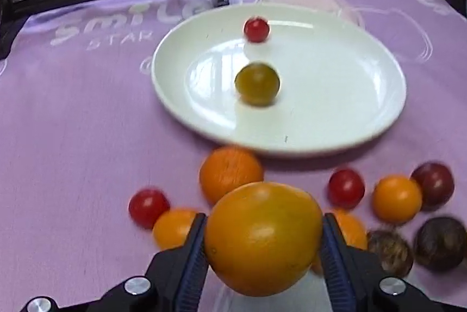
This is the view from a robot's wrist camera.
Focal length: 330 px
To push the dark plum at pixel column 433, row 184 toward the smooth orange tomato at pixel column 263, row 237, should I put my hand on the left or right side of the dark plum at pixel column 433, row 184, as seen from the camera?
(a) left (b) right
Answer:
(b)
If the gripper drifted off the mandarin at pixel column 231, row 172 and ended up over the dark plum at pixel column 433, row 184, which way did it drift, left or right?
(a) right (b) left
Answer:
(a)
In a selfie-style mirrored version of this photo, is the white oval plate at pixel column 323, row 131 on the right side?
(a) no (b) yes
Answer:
(a)
